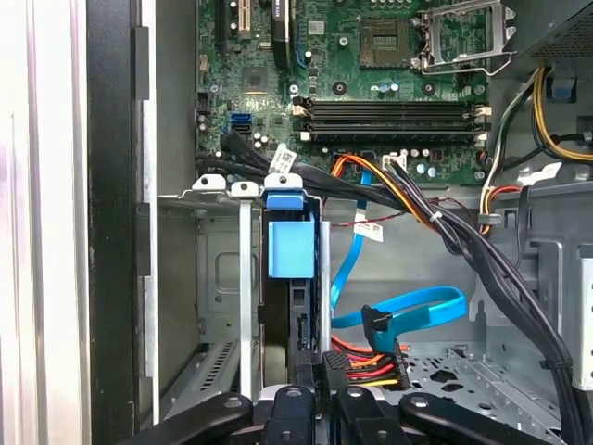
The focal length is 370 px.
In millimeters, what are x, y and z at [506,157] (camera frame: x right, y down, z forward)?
(184, -60, 316)

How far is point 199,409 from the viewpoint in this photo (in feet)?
0.335

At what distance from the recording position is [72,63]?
12.99 inches

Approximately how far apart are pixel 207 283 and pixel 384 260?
0.159 meters

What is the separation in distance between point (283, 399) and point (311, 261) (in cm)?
7.2

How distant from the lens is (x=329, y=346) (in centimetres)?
18.2

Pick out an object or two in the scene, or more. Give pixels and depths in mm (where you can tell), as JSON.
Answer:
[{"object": "red-yellow-black power plug", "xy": [371, 365], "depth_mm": 178}, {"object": "blue data cable", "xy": [409, 311]}]

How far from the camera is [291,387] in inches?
4.60

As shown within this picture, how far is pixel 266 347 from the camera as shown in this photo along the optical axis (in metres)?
0.176

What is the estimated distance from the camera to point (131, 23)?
6.01 inches

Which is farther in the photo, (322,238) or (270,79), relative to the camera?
(270,79)

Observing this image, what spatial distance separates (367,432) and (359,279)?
244 mm

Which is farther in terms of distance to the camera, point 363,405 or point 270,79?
point 270,79

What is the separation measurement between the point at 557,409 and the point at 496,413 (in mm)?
40

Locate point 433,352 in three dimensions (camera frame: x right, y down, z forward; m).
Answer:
(0.123, 0.111, 0.323)

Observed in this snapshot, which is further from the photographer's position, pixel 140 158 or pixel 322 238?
pixel 322 238

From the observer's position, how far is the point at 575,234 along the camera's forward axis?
21.2 centimetres

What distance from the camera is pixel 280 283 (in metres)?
0.175
